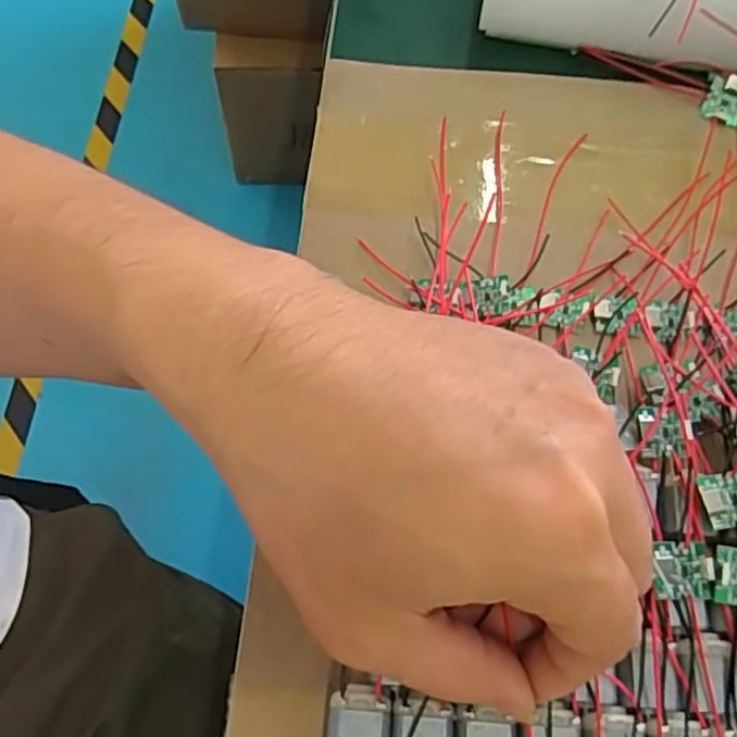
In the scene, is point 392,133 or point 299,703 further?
point 392,133

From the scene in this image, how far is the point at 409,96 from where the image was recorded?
32.7 centimetres

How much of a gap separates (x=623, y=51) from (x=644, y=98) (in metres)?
0.024

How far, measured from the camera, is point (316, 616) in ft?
0.517

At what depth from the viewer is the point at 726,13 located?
0.986 feet

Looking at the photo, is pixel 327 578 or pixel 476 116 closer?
pixel 327 578

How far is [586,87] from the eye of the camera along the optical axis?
0.327 meters

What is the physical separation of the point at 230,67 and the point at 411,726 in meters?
1.007

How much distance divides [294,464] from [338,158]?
0.645ft

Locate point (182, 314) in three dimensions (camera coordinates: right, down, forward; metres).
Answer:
(-0.045, -0.013, 0.165)

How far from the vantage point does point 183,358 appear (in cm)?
16.2

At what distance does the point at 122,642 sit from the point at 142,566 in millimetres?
48

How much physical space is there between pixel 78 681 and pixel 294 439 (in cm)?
24.1

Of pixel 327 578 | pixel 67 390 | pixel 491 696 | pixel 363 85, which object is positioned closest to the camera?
pixel 327 578

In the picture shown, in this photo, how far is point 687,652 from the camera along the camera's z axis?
0.216 meters

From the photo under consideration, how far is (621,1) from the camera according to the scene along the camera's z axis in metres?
0.310

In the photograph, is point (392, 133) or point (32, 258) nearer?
point (32, 258)

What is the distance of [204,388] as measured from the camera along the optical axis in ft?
0.524

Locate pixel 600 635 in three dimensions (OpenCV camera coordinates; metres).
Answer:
(0.052, 0.060, 0.153)

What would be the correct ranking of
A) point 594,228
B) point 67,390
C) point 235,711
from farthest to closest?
1. point 67,390
2. point 594,228
3. point 235,711

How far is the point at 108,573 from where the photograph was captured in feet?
1.162

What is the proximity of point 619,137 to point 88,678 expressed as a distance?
350mm

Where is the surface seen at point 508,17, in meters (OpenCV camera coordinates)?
(0.064, -0.161, 0.328)
